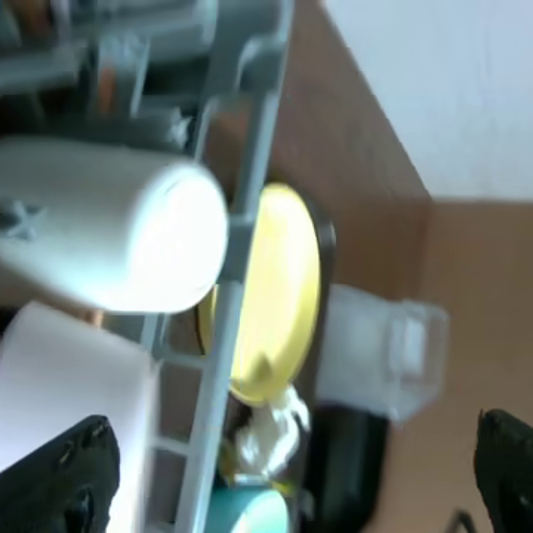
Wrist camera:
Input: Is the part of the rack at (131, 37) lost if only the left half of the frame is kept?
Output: no
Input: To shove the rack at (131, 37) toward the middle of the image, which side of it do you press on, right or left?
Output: left
